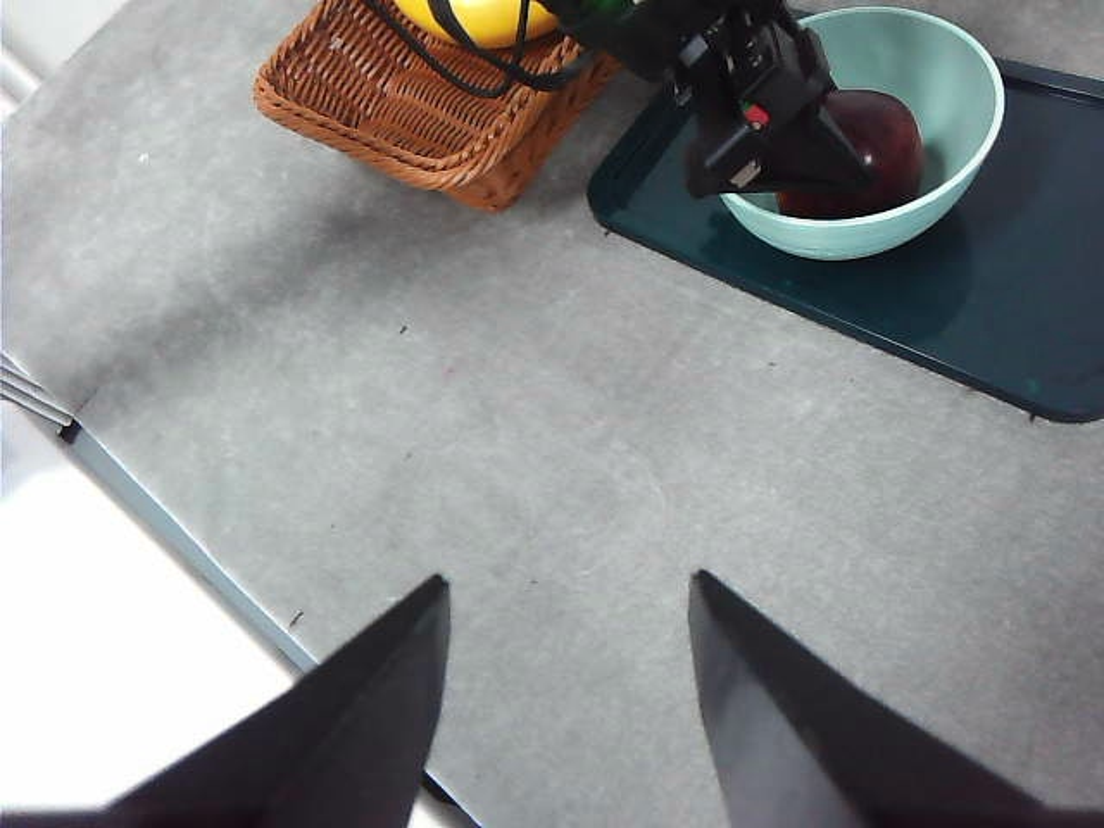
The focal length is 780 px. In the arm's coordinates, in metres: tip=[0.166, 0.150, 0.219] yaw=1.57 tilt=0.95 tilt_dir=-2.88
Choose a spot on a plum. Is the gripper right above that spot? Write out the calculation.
Plum: pixel (871, 145)
Spot straight below the gripper: (748, 754)
Gap right in the picture: about 0.083 m
Gap up in the picture: about 0.218 m
Picture right, in the arm's axes = (cos(yaw), sin(yaw)) = (cos(1.57), sin(1.57)) = (0.001, 1.000)
Picture up, in the arm's axes = (-sin(yaw), cos(yaw)) = (-1.000, 0.001)
Move = gap right * picture right + gap up * picture up = 0.083 * (0.001, 1.000) + 0.218 * (-1.000, 0.001) = (-0.218, 0.083) m
Target = tip + move = (0.166, 0.150) + (-0.218, 0.083) = (-0.052, 0.233) m
Distance to move = sqrt((-0.218)^2 + 0.083^2) = 0.233 m
Lined up (within 0.02 m)? 0.233 >= 0.02, so no
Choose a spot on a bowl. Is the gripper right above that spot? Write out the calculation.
Bowl: pixel (966, 71)
Spot straight below the gripper: (748, 754)
Gap right in the picture: about 0.126 m
Gap up in the picture: about 0.251 m
Picture right, in the arm's axes = (cos(yaw), sin(yaw)) = (cos(1.57), sin(1.57)) = (0.001, 1.000)
Picture up, in the arm's axes = (-sin(yaw), cos(yaw)) = (-1.000, 0.001)
Move = gap right * picture right + gap up * picture up = 0.126 * (0.001, 1.000) + 0.251 * (-1.000, 0.001) = (-0.251, 0.126) m
Target = tip + move = (0.166, 0.150) + (-0.251, 0.126) = (-0.085, 0.276) m
Distance to move = sqrt((-0.251)^2 + 0.126^2) = 0.281 m
Lined up (within 0.02 m)? 0.281 >= 0.02, so no
